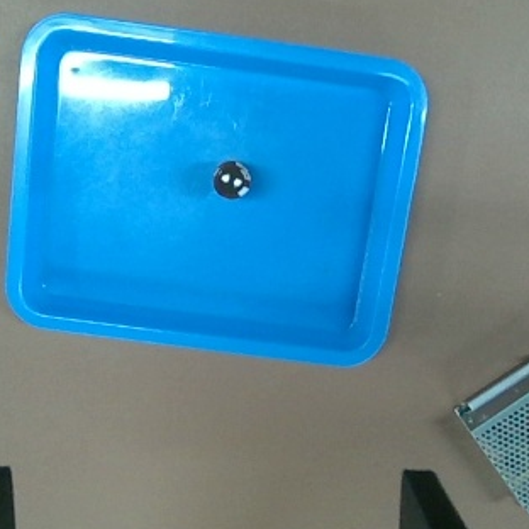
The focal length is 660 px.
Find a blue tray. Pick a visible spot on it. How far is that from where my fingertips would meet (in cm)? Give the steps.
Where the fingertips would meet: pixel (206, 505), depth ≈ 16.4 cm
Blue tray: pixel (131, 248), depth ≈ 59.0 cm
Forward = object depth − fingertip depth = 59.0 − 16.4 = 42.6 cm
Right of the fingertips ≈ -9.4 cm
Down from the fingertips ≈ -7.0 cm
Total distance = √(forward² + right² + down²) = √(42.6² + (-9.4)² + (-7.0)²) = 44.2 cm
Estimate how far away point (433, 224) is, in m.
0.593
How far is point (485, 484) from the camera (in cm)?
64.2
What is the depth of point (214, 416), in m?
0.624
